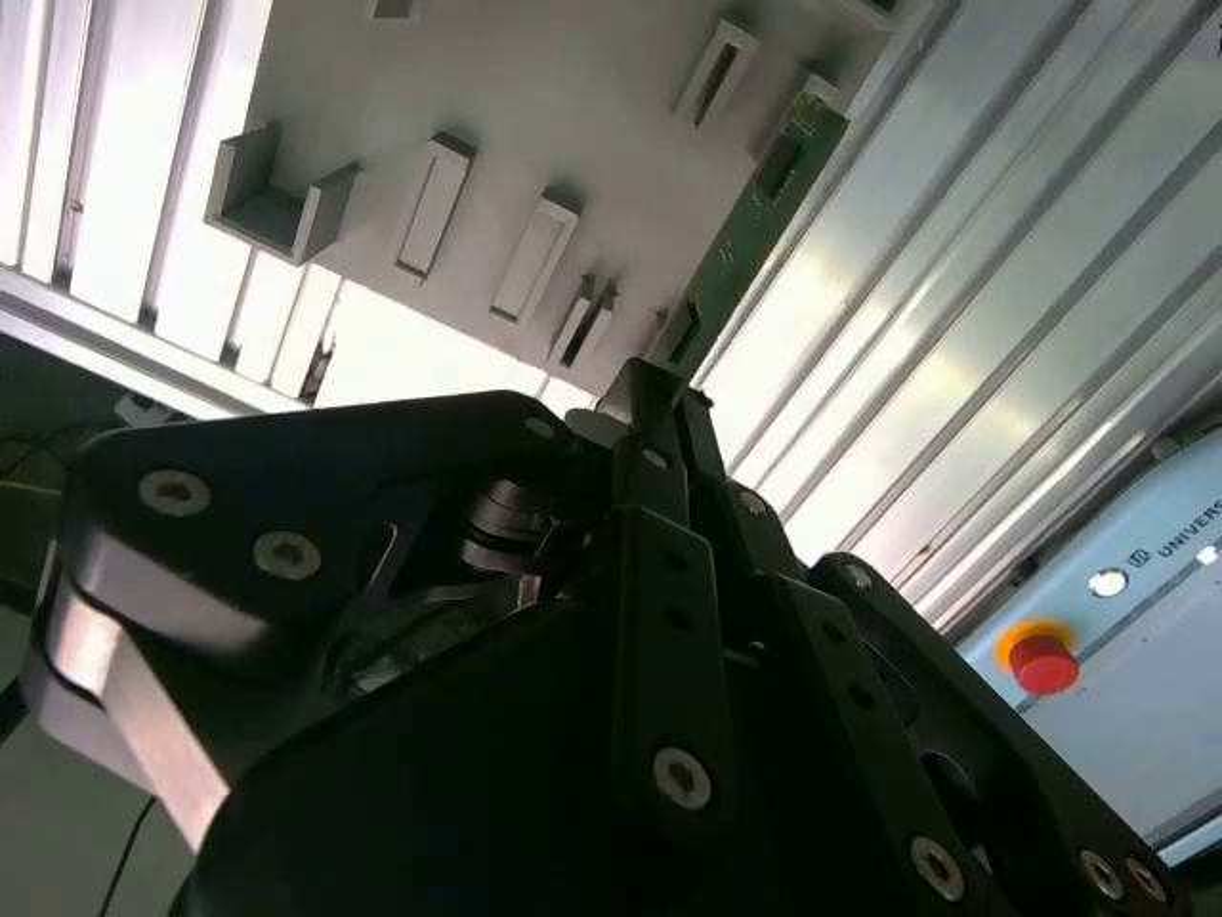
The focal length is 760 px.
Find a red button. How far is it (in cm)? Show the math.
Pixel: (1041, 660)
Edges: (1044, 637), (1044, 694)
Span in pixels = 694 - 637 = 57 px
Real span ≈ 2.9 cm
Distance = focal length · real span / span in pixels = 760 · 2.9 / 57 = 38.7 cm
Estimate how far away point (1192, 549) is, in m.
0.345
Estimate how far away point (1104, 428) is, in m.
0.353
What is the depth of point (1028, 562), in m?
0.386
